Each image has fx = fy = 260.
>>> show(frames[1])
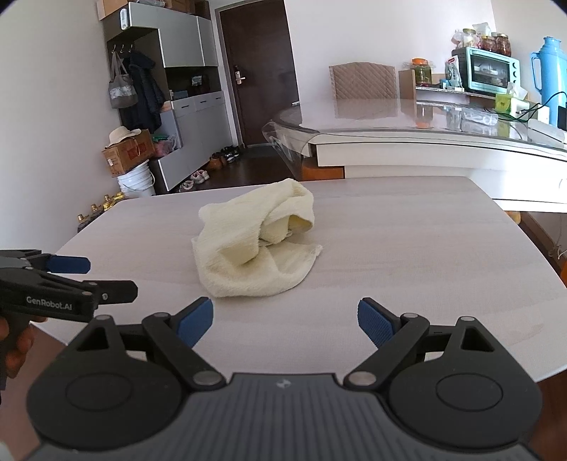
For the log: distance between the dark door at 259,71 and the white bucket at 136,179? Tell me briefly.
Approximately 2.24 meters.

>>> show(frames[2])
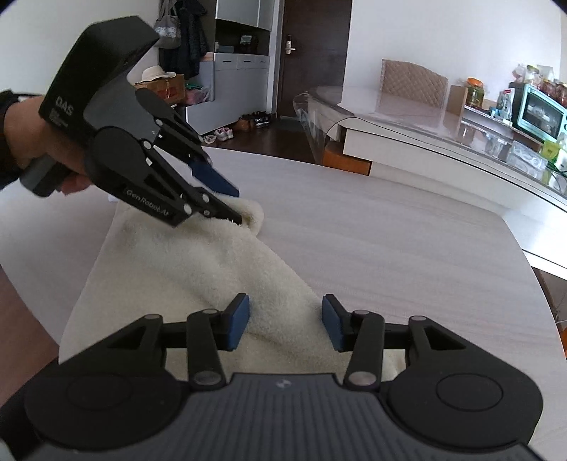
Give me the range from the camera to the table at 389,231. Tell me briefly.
Depth: 0.27 meters.

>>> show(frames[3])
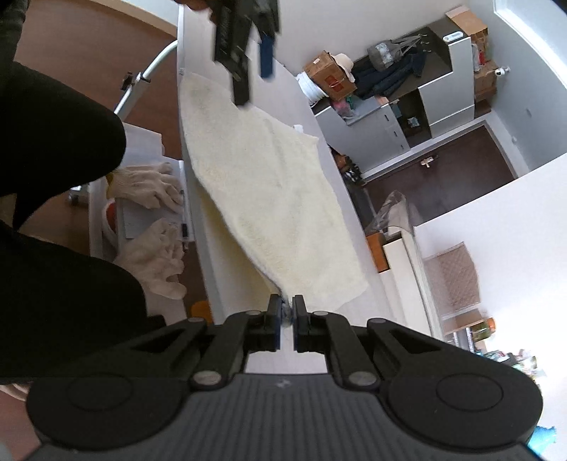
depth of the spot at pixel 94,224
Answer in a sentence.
I'd estimate 0.45 meters.

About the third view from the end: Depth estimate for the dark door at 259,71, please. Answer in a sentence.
It's 2.97 meters away.

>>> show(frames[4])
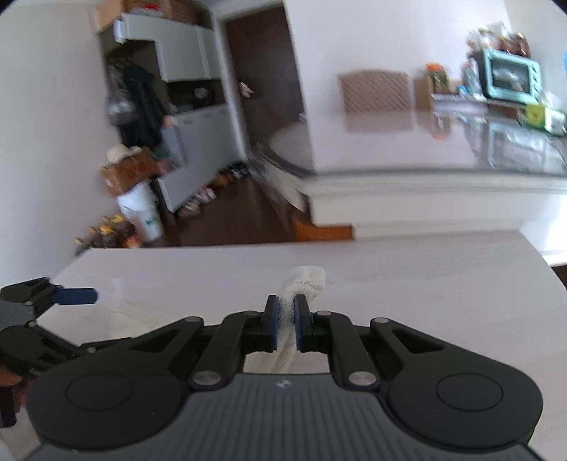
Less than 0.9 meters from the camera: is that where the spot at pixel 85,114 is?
No

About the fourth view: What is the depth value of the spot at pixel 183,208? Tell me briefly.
Roughly 2.27 meters.

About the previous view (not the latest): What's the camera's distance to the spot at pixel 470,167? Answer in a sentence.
That's 2.78 meters.

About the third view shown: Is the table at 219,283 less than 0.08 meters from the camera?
No

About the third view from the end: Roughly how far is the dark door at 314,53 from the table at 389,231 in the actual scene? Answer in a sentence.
It's about 3.44 meters.

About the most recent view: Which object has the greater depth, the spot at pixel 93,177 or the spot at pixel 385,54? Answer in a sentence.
The farther one is the spot at pixel 93,177.

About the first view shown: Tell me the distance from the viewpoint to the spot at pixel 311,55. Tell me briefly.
Estimated at 1.50 meters.

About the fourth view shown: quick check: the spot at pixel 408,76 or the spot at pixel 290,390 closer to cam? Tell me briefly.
Closer: the spot at pixel 290,390

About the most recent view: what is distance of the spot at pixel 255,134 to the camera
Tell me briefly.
3.34 meters from the camera.

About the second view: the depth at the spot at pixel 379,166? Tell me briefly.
Close to 0.37 meters.

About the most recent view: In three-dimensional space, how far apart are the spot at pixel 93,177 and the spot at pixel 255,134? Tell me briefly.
Somewhere around 2.25 meters.

